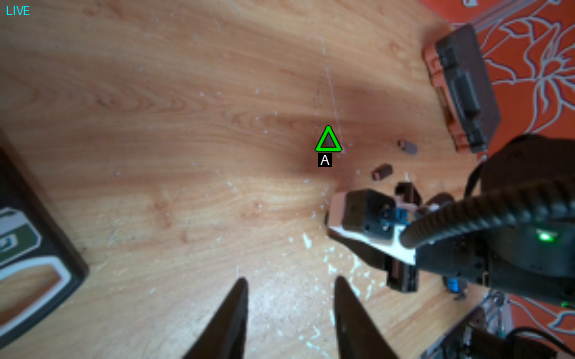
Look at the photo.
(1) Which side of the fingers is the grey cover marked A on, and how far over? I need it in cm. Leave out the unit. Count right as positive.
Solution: +5.6
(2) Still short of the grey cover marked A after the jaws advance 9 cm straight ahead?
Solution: yep
